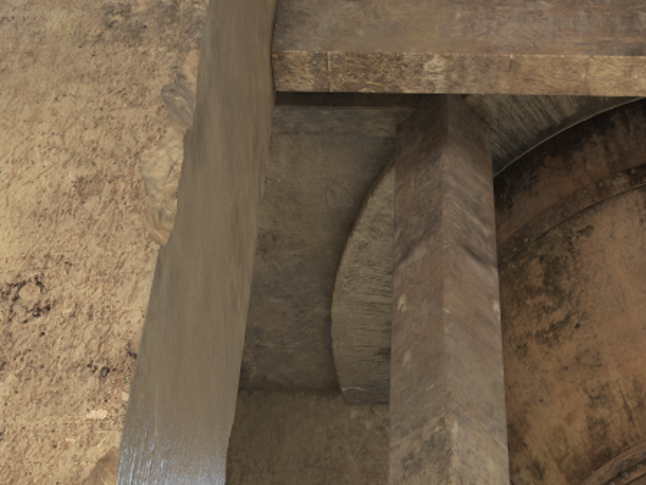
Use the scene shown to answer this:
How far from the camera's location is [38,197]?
120 inches

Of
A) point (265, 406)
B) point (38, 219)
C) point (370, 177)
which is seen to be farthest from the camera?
point (265, 406)

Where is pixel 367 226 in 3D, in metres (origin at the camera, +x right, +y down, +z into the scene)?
(0.23, -0.08, 6.48)

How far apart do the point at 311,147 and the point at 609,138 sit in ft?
4.69

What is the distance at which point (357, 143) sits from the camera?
6.30 m

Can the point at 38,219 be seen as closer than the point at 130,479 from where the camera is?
No

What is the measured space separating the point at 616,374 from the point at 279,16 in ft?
6.74

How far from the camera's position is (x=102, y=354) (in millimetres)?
2639

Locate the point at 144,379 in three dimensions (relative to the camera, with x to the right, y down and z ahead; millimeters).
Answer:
(-373, 286, 2699)

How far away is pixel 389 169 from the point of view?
20.6ft

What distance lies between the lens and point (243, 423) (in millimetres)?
7230

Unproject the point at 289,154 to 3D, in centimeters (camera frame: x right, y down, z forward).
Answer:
(-15, -41, 638)

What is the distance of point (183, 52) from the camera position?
349cm

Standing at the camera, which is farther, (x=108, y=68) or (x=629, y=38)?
(x=629, y=38)

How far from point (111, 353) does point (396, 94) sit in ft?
11.9

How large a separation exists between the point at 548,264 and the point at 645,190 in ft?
1.80

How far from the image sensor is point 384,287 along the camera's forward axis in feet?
22.1

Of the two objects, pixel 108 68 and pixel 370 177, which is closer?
pixel 108 68

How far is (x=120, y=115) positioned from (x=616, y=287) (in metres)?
3.01

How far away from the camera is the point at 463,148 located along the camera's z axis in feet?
18.7

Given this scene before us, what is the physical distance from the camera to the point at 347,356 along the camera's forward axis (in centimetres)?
707

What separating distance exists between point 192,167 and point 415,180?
2367mm

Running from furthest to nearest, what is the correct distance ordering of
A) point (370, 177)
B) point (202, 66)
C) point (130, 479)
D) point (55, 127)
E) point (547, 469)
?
point (370, 177) > point (547, 469) > point (202, 66) > point (55, 127) > point (130, 479)
